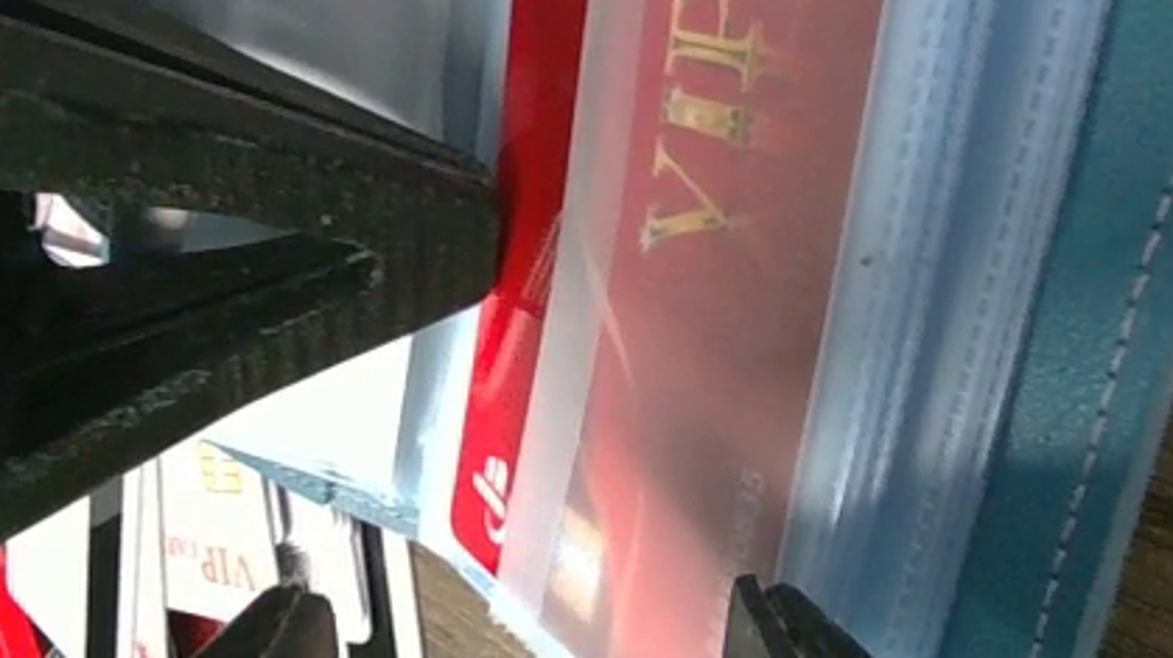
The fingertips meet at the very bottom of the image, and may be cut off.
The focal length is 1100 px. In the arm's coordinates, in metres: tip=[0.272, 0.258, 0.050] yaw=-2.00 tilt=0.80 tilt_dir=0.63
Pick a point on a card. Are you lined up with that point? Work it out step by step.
Card: pixel (533, 228)
Spot straight below the gripper: (632, 600)
Error right in the image ≈ -0.019 m
Error up in the image ≈ 0.035 m
Image right, in the arm's axes = (cos(yaw), sin(yaw)) = (cos(-2.00), sin(-2.00)) = (-0.416, -0.909)
Image up, in the arm's axes = (-sin(yaw), cos(yaw)) = (0.909, -0.416)
Move = error right × image right + error up × image up = -0.019 × (-0.416, -0.909) + 0.035 × (0.909, -0.416) = (0.040, 0.003) m
Target = tip + move = (0.272, 0.258) + (0.040, 0.003) = (0.312, 0.261) m
Length of the move = √(0.040² + 0.003²) = 0.040 m
Lined up (within 0.02 m)? 0.040 ≥ 0.02, so no
